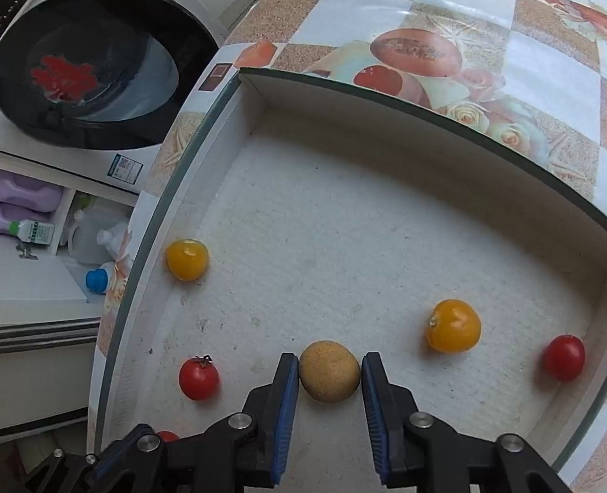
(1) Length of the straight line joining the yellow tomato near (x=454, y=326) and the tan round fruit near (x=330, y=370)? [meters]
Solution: 0.049 metres
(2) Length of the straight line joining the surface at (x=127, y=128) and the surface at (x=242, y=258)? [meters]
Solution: 0.642 metres
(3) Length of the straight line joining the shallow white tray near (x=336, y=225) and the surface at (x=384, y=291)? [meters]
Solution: 0.036 metres
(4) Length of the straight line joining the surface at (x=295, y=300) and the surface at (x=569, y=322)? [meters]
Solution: 0.129 metres
